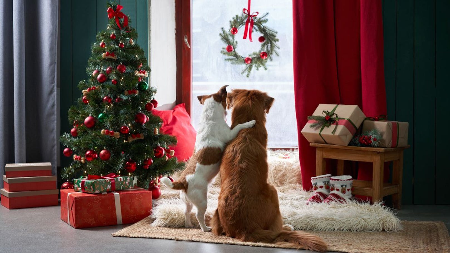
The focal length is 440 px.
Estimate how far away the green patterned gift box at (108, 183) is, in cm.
259.4
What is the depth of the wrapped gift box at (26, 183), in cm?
317.2
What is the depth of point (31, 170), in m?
3.186
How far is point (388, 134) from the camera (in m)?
2.979
